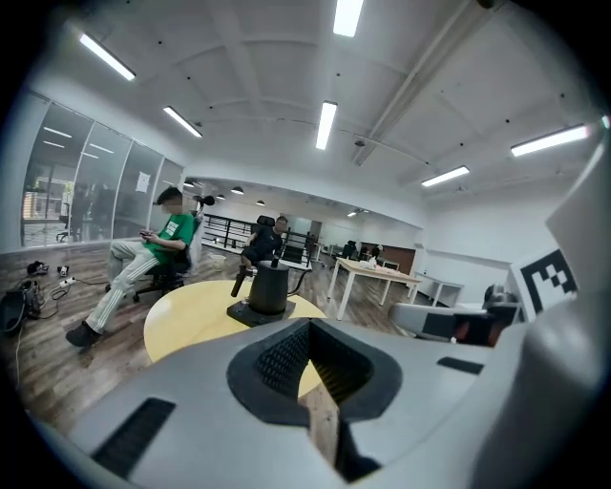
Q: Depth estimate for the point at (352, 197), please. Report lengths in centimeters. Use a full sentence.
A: From the lens, the point at (352, 197) is about 392.1 centimeters away.
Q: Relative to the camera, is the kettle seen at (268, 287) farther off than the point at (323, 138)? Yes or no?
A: No.
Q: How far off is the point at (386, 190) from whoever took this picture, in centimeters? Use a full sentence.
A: Seen from the camera, the point at (386, 190) lies at a depth of 391.3 centimeters.
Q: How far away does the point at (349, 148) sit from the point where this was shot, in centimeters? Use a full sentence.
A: The range from the camera to the point at (349, 148) is 327.1 centimeters.
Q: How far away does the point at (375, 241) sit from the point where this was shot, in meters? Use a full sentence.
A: The depth of the point at (375, 241) is 5.675 meters.
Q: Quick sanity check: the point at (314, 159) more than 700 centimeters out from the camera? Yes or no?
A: No.
